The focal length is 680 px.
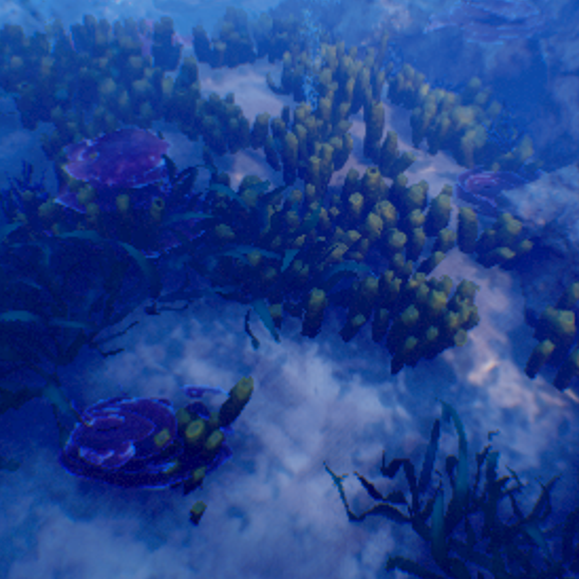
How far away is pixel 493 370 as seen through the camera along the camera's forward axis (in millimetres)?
6070

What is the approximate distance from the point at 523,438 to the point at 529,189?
2566 millimetres

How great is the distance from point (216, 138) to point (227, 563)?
4342 mm

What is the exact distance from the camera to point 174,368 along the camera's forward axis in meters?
5.52

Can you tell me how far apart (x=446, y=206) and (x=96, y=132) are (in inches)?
151

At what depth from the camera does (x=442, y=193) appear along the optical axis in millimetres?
6938

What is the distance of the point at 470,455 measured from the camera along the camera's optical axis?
552 cm

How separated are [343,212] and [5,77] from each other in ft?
13.8

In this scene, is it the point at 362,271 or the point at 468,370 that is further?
the point at 362,271

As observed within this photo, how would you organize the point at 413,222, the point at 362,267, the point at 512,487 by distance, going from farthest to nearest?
1. the point at 413,222
2. the point at 362,267
3. the point at 512,487

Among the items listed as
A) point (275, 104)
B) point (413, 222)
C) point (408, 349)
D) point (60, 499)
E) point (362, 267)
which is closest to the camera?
point (60, 499)

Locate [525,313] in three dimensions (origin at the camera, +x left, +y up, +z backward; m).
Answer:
(-2.27, -0.21, -6.37)

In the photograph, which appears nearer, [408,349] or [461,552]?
[461,552]

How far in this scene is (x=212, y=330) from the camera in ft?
19.2

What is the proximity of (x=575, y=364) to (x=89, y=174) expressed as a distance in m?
4.39

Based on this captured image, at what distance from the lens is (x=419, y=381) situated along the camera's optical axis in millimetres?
5928

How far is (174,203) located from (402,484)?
302 cm

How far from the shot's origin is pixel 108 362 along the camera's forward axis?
17.8 feet

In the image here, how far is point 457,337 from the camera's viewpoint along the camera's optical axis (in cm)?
592

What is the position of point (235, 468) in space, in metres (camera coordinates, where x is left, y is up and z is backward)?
(0.36, -1.26, -5.12)

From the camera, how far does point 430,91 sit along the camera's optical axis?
8.49 metres

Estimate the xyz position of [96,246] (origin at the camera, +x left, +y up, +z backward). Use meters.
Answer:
(1.57, 0.39, -5.70)

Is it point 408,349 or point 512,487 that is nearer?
point 512,487
